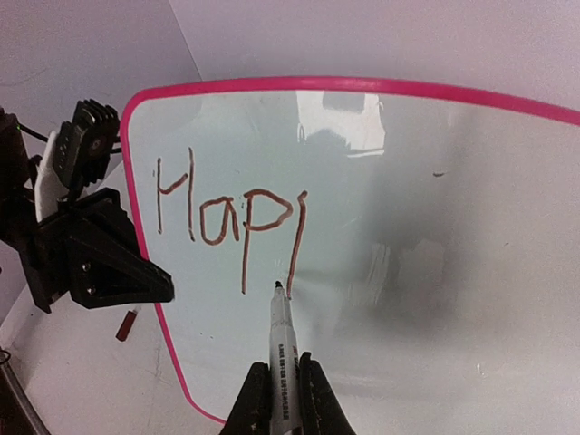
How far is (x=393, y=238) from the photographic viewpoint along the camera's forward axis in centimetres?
12.9

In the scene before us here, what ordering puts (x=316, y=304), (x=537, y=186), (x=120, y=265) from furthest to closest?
(x=120, y=265), (x=316, y=304), (x=537, y=186)

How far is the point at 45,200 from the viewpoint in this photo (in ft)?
0.57

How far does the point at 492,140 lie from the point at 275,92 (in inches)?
3.54

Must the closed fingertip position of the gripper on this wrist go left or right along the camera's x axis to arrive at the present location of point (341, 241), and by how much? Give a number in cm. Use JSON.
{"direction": "right", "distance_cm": 2.4}

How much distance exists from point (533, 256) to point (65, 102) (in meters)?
0.68

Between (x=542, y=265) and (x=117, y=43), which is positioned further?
(x=117, y=43)

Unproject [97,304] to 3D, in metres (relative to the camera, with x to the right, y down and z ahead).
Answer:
(-0.135, 0.063, 0.194)

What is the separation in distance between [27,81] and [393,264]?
0.62 metres

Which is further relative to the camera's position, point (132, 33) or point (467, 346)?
point (132, 33)

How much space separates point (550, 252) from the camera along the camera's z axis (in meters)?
0.10

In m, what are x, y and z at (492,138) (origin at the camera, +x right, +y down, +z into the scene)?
(0.080, -0.031, 0.098)

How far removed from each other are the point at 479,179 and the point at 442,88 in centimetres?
3.8

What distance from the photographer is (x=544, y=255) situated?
4.08 inches

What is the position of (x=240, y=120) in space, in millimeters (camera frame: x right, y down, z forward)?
(-19, -44, 134)

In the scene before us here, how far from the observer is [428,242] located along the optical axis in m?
0.12

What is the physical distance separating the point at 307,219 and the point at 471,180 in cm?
7.3

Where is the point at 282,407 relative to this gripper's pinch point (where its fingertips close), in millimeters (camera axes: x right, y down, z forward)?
(-3, -4, -26)

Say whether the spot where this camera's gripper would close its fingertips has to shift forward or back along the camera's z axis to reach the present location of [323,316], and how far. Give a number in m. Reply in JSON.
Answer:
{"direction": "forward", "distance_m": 0.063}

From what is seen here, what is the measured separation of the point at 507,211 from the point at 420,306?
60mm

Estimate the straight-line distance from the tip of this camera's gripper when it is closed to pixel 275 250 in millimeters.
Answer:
69

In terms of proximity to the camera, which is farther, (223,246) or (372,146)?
(223,246)

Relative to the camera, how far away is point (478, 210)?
110 mm

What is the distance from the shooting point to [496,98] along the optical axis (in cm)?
9.2

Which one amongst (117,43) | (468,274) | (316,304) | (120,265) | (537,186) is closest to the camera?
(537,186)

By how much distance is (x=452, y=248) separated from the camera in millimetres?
120

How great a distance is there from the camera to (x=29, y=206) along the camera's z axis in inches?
7.53
